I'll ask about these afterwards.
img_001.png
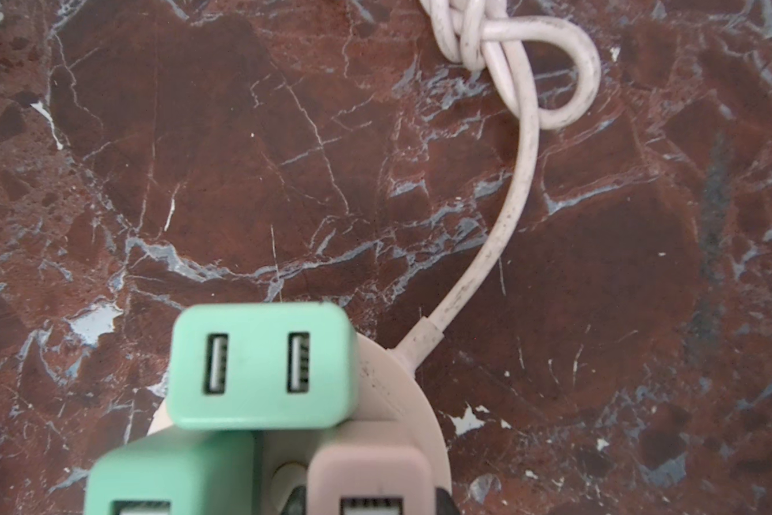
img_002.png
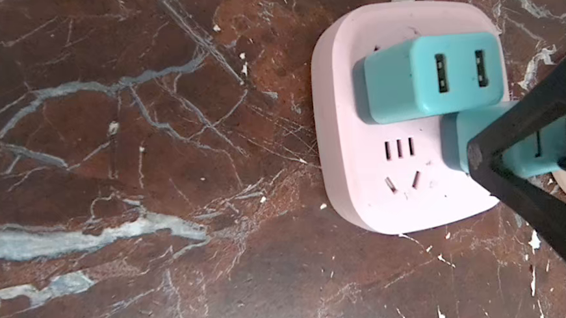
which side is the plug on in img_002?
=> right
